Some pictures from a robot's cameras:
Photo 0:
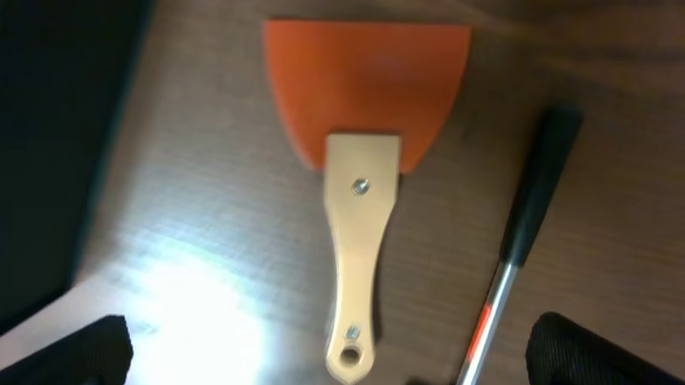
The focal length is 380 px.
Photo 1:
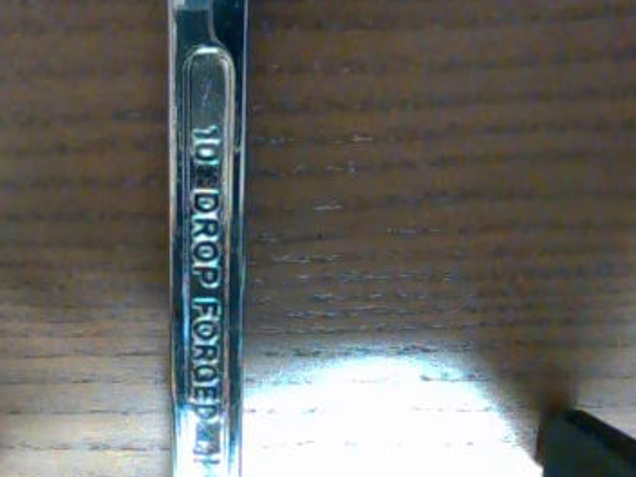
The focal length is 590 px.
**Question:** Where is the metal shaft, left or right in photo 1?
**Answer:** left

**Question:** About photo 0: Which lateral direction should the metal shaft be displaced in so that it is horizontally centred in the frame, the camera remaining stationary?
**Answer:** left

